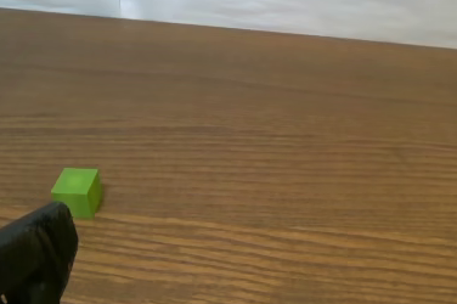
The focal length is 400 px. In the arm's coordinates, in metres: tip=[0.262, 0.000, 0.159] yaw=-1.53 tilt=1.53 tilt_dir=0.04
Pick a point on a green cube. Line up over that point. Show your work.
Green cube: at (77, 191)
Going straight down, the gripper lands: below the picture
Gap right in the picture ≈ -0.134 m
Gap up in the picture ≈ 0.150 m
Picture right, in the arm's axes = (cos(yaw), sin(yaw)) = (cos(-1.53), sin(-1.53)) = (0.041, -0.999)
Picture up, in the arm's axes = (-sin(yaw), cos(yaw)) = (0.999, 0.041)
Move = gap right × picture right + gap up × picture up = -0.134 × (0.041, -0.999) + 0.150 × (0.999, 0.041) = (0.144, 0.140) m
Goal = tip + move = (0.262, 0.000) + (0.144, 0.140) = (0.406, 0.140) m
Distance to move = √(0.144² + 0.140²) = 0.201 m
Lined up before the move (within 0.02 m)? 0.201 ≥ 0.02, so no
